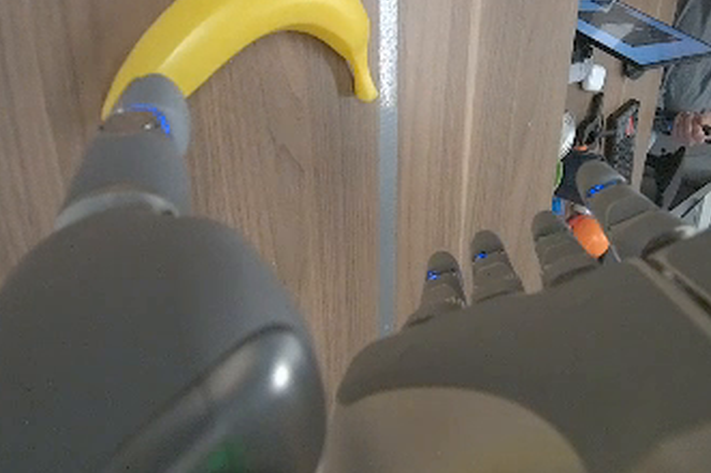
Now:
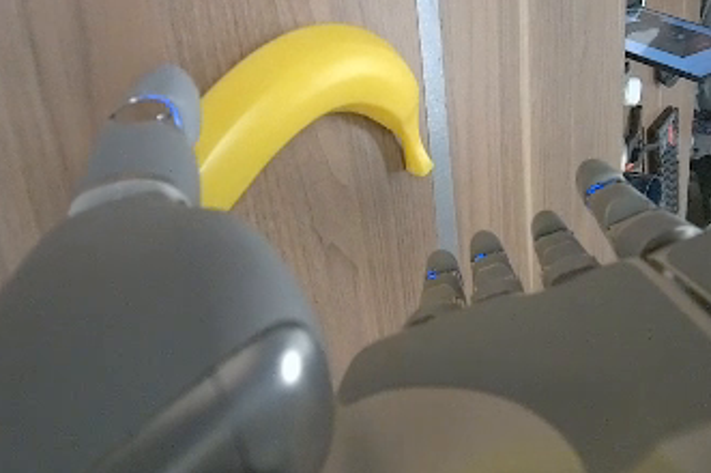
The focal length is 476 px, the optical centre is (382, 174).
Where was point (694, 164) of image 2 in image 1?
[652, 160]
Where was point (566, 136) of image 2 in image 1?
[508, 98]
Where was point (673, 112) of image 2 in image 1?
[634, 105]
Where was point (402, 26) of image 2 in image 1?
out of view
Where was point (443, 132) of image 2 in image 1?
[392, 74]
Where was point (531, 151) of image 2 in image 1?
[474, 103]
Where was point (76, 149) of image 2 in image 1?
[77, 21]
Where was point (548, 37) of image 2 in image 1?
[501, 4]
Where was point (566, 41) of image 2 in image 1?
[517, 11]
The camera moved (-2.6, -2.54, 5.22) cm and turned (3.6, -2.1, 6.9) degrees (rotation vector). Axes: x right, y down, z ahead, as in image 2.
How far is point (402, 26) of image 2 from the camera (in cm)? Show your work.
Same point in image 1: out of view, so can't triangulate
Depth ~ 27.1 cm
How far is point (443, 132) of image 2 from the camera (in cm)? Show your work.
Same point in image 1: (392, 74)
Lens distortion: small, but non-square pixels can throw off triangulation
Depth ~ 30.5 cm
